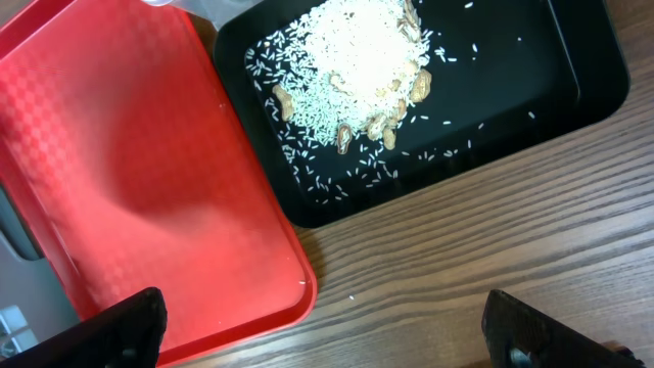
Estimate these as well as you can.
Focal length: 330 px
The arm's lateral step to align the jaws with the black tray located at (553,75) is 18.2 centimetres to the right.
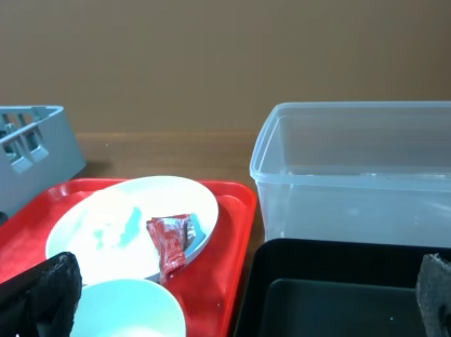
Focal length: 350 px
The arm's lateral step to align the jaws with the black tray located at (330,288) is 7.2 centimetres to the right.
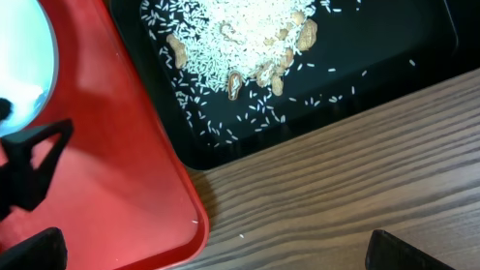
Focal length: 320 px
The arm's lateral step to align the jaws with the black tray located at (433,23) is 18.2 centimetres to the right.
